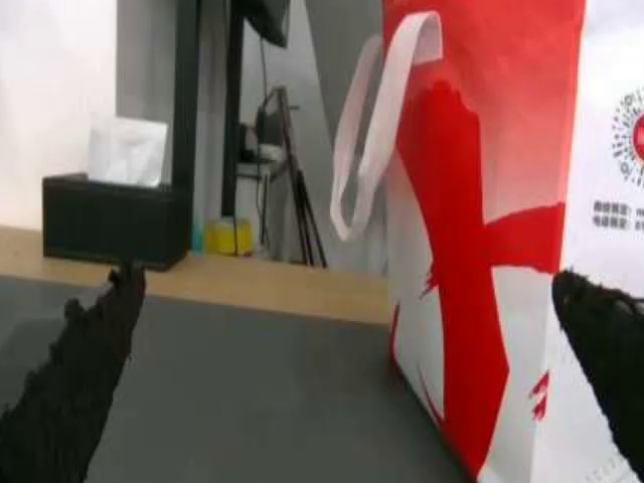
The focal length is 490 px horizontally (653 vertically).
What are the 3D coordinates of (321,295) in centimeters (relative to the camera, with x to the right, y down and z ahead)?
(-0.1, 6.1, 73.8)

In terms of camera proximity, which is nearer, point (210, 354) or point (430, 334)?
point (430, 334)

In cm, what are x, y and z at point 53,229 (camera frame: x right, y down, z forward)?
(-41.9, -1.4, 74.8)

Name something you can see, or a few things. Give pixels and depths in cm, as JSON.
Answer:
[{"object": "takeout bag", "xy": [628, 171], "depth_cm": 27.3}, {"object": "black tissue box", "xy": [110, 214], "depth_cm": 74.9}]

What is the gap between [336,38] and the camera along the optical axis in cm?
198.4

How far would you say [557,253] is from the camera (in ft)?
0.891

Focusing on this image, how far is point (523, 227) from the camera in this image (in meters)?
0.282

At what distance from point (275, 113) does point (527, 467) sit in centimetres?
252.6

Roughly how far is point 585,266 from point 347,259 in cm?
306.2

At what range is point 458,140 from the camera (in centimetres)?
31.5

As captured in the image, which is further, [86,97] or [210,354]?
[86,97]

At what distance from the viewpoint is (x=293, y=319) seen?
24.76 inches

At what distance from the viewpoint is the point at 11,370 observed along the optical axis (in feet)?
0.250

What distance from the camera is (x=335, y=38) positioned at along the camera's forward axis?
1984 millimetres

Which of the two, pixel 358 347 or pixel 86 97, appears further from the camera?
pixel 86 97

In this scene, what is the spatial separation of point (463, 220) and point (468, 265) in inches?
0.84

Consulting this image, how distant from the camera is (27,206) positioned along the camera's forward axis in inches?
35.76

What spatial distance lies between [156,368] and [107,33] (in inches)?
23.57
